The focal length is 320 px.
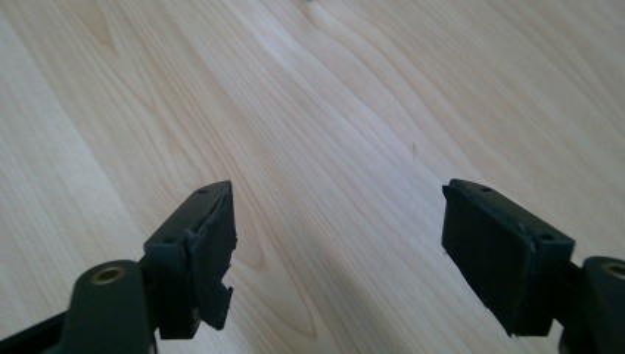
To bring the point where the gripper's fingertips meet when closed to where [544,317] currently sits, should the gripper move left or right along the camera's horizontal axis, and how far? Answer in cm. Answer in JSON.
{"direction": "right", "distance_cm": 4.1}

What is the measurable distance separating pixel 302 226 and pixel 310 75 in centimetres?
8.8

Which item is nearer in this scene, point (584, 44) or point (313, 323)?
point (313, 323)

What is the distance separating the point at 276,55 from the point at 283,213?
0.096 m

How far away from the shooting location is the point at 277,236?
0.162 metres

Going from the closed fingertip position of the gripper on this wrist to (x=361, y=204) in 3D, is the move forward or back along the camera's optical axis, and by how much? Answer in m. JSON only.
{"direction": "forward", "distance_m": 0.056}

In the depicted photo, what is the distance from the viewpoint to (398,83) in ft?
0.626

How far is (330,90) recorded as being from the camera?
0.187m

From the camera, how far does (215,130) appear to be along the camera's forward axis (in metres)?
0.176

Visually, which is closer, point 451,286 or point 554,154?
point 451,286

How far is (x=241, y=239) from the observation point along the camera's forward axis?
160mm

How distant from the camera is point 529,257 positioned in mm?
65

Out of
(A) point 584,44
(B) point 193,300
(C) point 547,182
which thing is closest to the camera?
(B) point 193,300

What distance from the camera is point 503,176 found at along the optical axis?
17.8cm

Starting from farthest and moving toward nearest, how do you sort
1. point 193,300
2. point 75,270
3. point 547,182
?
point 547,182 > point 75,270 > point 193,300

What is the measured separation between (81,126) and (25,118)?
0.099ft

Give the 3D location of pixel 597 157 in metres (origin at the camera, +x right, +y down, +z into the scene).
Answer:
(0.165, -0.011, 0.184)

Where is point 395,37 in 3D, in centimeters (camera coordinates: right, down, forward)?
(5.3, -8.7, 20.0)

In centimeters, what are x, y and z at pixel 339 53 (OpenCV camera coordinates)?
(1.7, -7.5, 19.4)

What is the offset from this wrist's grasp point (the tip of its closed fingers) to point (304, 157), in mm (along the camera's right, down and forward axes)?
(-13, -17, 62)

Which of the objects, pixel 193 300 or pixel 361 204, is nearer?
pixel 193 300

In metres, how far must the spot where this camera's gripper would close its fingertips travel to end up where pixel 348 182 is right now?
0.061

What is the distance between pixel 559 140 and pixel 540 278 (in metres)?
0.160

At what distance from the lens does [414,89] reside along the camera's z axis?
0.625ft

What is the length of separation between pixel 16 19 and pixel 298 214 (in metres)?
0.203

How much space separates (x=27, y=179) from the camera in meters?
0.162
